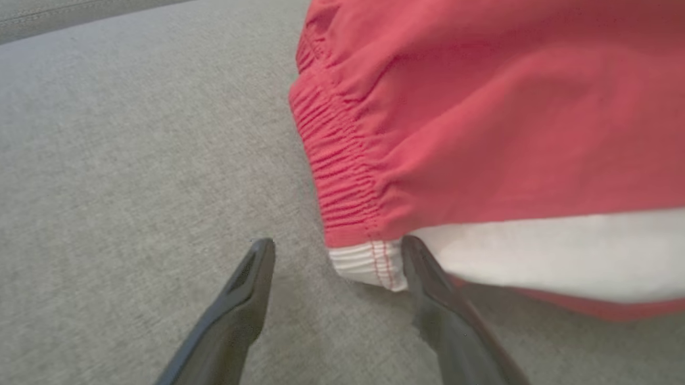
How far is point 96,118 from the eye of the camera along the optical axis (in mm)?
150

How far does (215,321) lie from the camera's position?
2.73 inches

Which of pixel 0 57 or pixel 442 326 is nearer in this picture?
pixel 442 326

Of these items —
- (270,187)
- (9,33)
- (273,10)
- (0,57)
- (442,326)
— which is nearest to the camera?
(442,326)

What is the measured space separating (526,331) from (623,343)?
43 millimetres

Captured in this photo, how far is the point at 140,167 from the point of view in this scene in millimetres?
132

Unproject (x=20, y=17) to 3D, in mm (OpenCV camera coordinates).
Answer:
(-356, -195, 343)

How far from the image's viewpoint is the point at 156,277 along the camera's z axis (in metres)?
0.103

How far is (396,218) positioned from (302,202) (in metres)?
0.045

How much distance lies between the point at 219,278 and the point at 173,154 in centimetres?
6.5

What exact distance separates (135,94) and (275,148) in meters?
0.083

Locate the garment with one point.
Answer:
(507,100)

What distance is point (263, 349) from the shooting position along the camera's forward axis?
0.094 m

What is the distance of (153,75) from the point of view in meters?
0.178

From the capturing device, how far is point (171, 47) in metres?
0.202

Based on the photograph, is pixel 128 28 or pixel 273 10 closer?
pixel 128 28

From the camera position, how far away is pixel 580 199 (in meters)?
0.103

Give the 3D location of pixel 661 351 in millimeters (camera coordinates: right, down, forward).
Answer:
(127, 63, 118)
